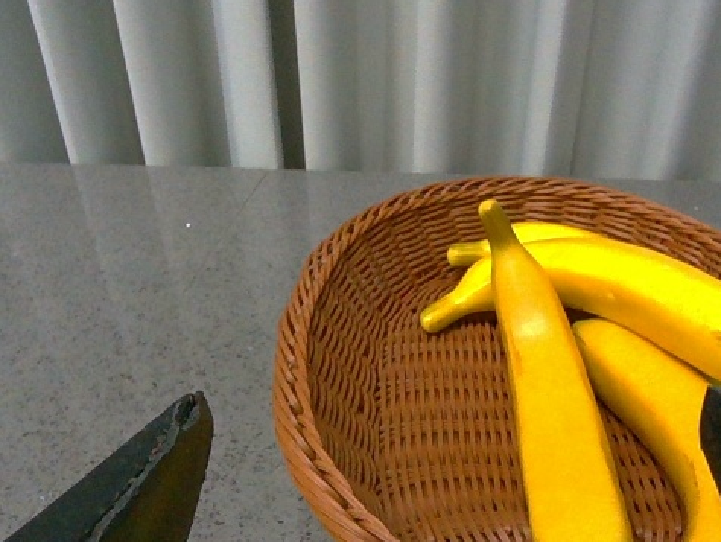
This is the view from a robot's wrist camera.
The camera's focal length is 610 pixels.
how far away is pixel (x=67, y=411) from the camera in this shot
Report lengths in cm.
33.0 cm
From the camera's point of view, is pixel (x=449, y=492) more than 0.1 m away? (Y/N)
Y
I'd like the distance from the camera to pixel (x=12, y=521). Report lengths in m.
0.270 m
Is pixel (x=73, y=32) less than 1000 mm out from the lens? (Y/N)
Y
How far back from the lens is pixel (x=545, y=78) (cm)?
58.6 cm
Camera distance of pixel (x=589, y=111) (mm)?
625 mm
